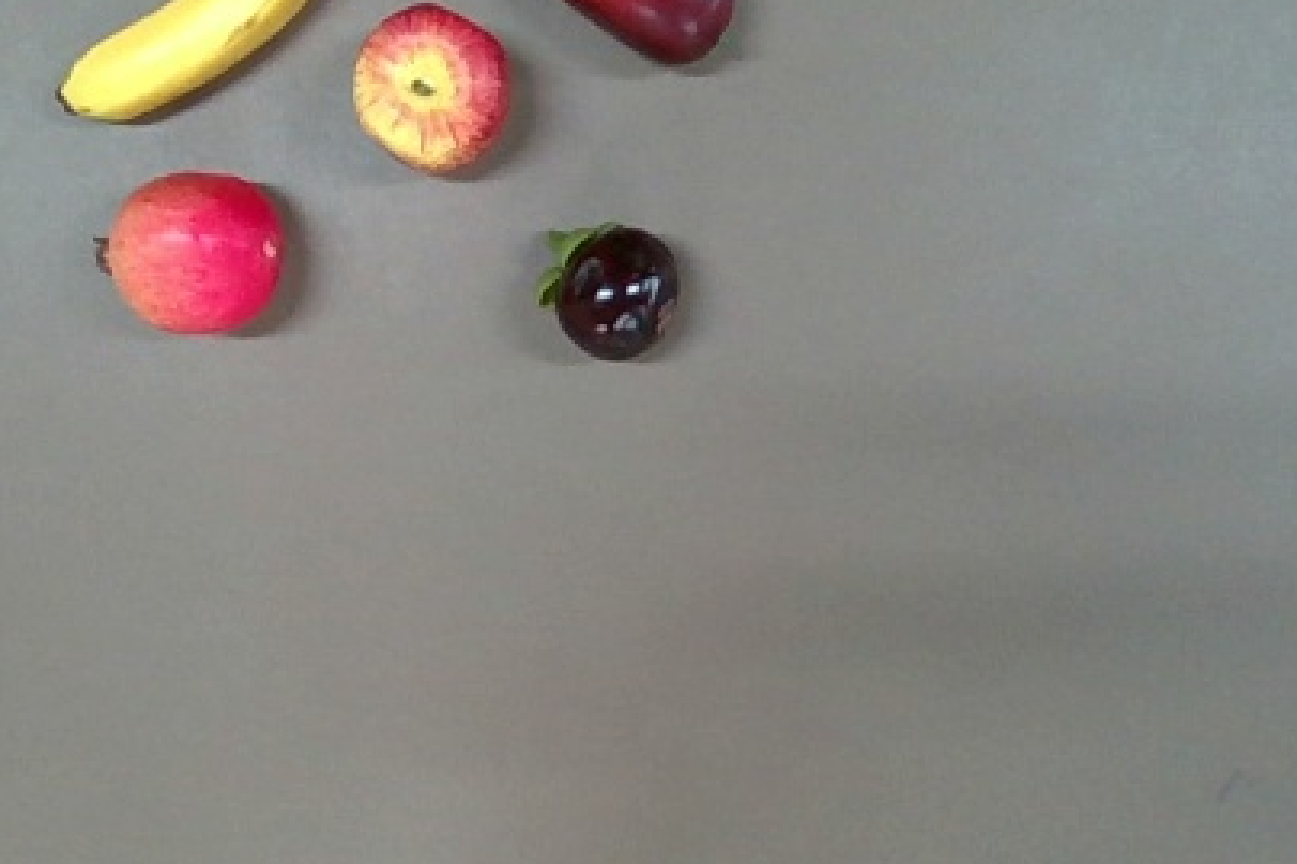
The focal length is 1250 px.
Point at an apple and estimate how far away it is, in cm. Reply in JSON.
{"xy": [428, 69], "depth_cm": 54.0}
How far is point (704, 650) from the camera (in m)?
0.645
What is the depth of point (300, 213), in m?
0.618
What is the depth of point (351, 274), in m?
0.622
